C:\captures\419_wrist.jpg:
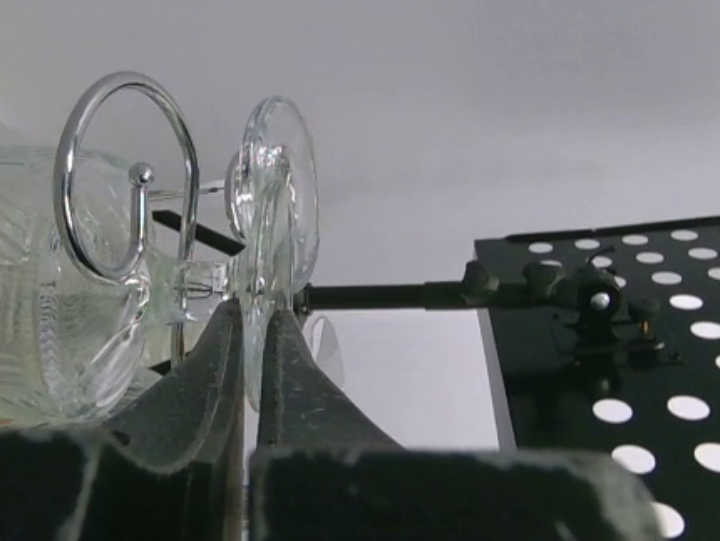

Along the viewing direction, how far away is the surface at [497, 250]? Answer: The photo places the surface at [497, 250] at a depth of 25.7 inches.
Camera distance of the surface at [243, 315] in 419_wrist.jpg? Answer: The surface at [243, 315] in 419_wrist.jpg appears at a camera distance of 5.3 inches.
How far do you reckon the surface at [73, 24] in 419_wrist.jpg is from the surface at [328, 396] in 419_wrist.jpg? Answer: A string stretched from the surface at [73, 24] in 419_wrist.jpg to the surface at [328, 396] in 419_wrist.jpg would measure 19.2 inches.
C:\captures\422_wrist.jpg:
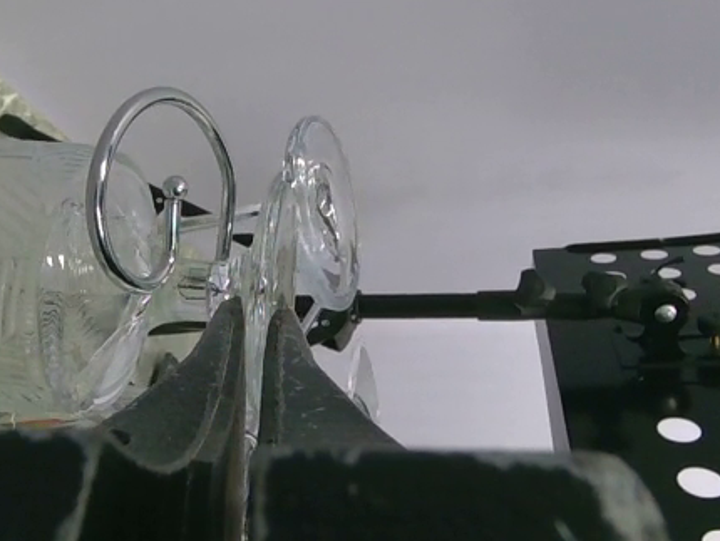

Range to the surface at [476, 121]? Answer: The surface at [476, 121] lies at roughly 24.3 inches from the camera.
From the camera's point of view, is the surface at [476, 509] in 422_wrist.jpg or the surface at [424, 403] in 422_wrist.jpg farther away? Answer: For the surface at [424, 403] in 422_wrist.jpg versus the surface at [476, 509] in 422_wrist.jpg, the deeper object is the surface at [424, 403] in 422_wrist.jpg.
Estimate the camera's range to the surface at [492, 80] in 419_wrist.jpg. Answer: Measured from the camera, the surface at [492, 80] in 419_wrist.jpg is 22.8 inches away.
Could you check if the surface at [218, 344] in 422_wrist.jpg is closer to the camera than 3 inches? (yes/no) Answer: No.
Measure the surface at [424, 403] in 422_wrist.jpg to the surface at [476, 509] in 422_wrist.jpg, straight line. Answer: Taking depth into account, the surface at [424, 403] in 422_wrist.jpg and the surface at [476, 509] in 422_wrist.jpg are 41.4 inches apart.
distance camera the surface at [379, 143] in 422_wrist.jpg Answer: The range from the camera to the surface at [379, 143] in 422_wrist.jpg is 25.7 inches.
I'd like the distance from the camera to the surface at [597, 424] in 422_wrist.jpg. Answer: Looking through the camera, the surface at [597, 424] in 422_wrist.jpg is about 16.5 inches away.
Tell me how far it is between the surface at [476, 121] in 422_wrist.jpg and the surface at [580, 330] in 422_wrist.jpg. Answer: From the surface at [476, 121] in 422_wrist.jpg to the surface at [580, 330] in 422_wrist.jpg it is 8.5 inches.
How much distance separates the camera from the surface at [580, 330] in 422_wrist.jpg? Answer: The surface at [580, 330] in 422_wrist.jpg has a depth from the camera of 20.4 inches.
